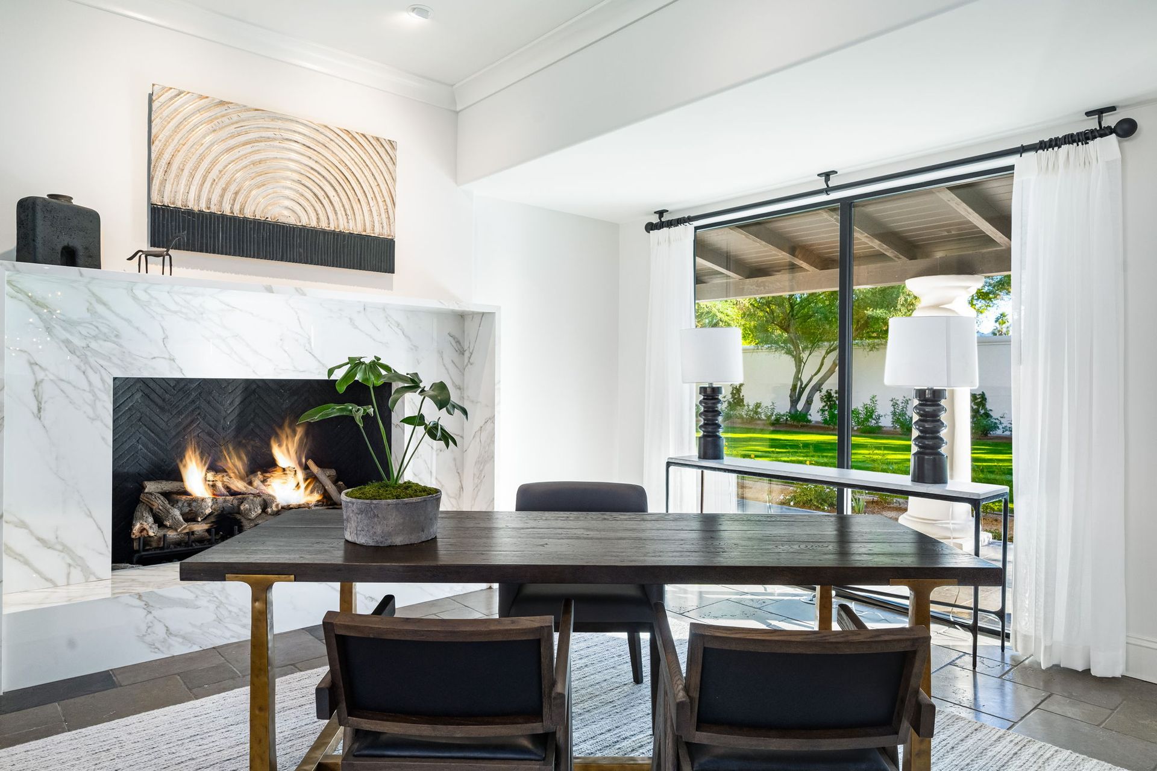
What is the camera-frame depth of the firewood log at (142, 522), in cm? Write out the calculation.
Edge pixels: (142, 502), (142, 537)
True span across the view ≈ 16.1 cm
Span in pixels = 537 - 502 = 35 px
Focal length ≈ 730 px
Distance from the camera = focal length · true span / span in pixels = 730 · 16.1 / 35 = 335.8 cm
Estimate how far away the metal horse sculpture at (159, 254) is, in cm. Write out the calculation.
Edge pixels: (127, 260), (184, 237)
True span across the view ≈ 24.9 cm
Span in pixels = √((184 - 127)² + (260 - 237)²) = 61 px
Distance from the camera = focal length · true span / span in pixels = 730 · 24.9 / 61 = 298.0 cm
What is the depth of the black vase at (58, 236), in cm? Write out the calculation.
Edge pixels: (16, 231), (100, 231)
True span across the view ≈ 31.2 cm
Span in pixels = 100 - 16 = 84 px
Distance from the camera = focal length · true span / span in pixels = 730 · 31.2 / 84 = 271.1 cm
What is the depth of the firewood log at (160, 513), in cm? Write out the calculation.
Edge pixels: (143, 492), (181, 528)
True span across the view ≈ 24.5 cm
Span in pixels = √((181 - 143)² + (528 - 492)²) = 52 px
Distance from the camera = focal length · true span / span in pixels = 730 · 24.5 / 52 = 343.9 cm
